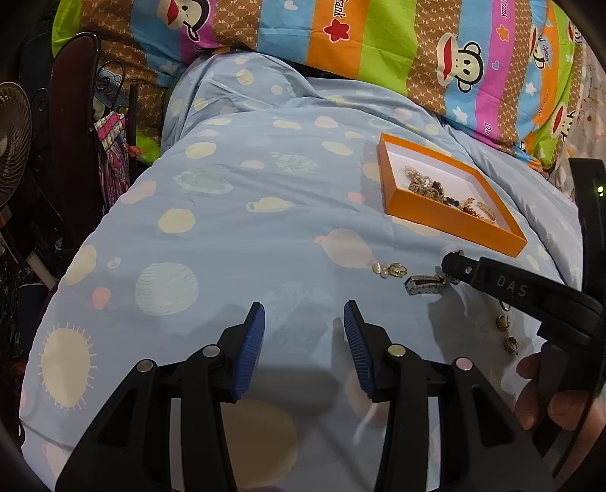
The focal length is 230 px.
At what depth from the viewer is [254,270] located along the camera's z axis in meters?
0.159

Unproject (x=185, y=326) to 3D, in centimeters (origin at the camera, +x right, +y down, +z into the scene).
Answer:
(-7.1, 4.9, 12.2)

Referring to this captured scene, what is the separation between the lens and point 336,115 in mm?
422

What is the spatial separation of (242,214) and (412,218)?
0.167 metres

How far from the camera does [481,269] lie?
116mm

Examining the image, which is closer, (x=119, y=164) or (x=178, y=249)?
(x=178, y=249)

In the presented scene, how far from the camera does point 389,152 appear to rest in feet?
1.171

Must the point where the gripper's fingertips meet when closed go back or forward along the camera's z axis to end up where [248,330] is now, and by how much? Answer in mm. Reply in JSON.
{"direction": "back", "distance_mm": 39}

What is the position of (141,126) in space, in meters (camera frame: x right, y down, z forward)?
(-0.444, -0.330, 0.465)

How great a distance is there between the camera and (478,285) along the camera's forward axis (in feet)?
0.390

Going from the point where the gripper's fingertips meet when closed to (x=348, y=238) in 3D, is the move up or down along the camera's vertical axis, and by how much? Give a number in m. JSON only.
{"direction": "up", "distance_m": 0.041}

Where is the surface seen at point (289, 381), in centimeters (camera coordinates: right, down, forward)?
(-0.7, 7.3, 11.1)

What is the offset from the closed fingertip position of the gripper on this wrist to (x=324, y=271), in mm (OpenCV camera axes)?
(16, -16, 35)

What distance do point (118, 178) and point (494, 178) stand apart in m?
0.817

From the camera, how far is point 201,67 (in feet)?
1.366

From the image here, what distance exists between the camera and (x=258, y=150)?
0.954ft

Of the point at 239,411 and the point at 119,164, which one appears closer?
the point at 239,411

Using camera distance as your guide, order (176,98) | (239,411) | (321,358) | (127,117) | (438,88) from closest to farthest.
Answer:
1. (239,411)
2. (321,358)
3. (127,117)
4. (176,98)
5. (438,88)

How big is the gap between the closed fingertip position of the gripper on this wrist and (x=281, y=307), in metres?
0.018

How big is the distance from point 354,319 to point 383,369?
3.5cm

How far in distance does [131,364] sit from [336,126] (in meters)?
0.459

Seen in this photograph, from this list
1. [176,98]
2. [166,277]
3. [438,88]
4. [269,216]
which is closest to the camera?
[166,277]

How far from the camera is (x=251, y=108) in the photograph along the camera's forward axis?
47.2 centimetres

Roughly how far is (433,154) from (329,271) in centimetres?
32.8

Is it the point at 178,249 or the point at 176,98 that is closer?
the point at 178,249

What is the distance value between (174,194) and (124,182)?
0.291 metres

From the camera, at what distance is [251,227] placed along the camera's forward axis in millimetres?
188
